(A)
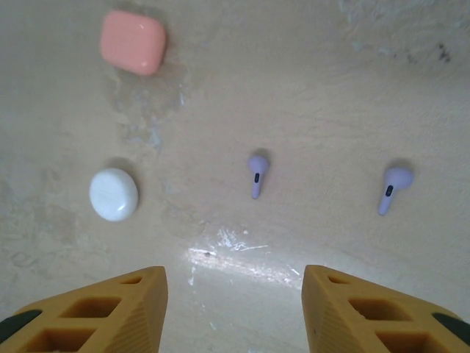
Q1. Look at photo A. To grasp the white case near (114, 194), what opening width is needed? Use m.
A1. 0.048 meters

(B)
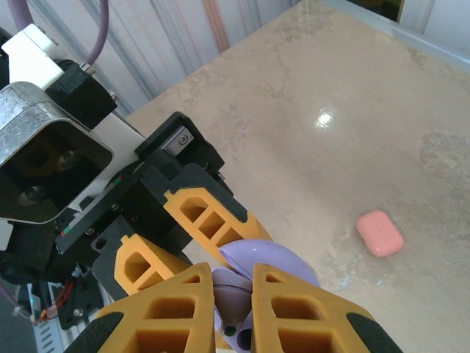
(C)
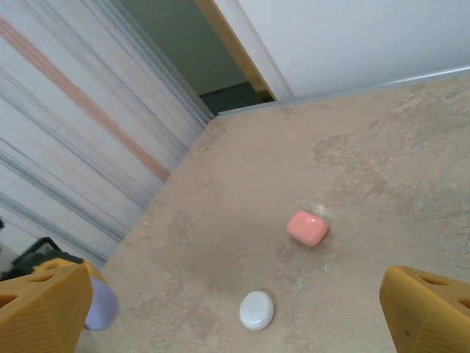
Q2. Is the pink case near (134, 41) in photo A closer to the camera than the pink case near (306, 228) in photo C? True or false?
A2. true

